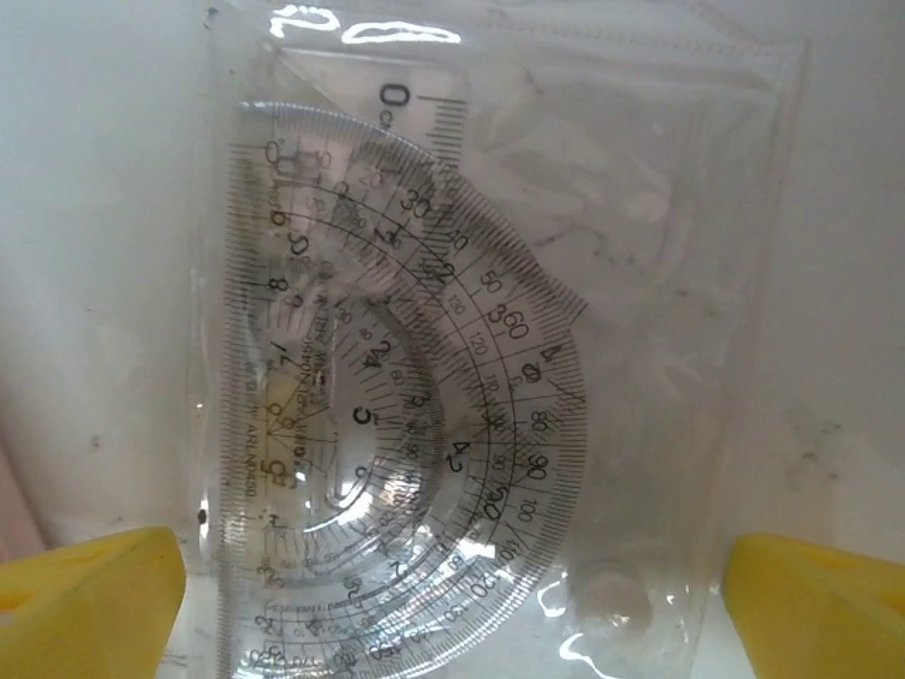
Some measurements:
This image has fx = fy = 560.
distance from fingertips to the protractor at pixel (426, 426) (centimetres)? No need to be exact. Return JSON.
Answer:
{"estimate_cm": 2}
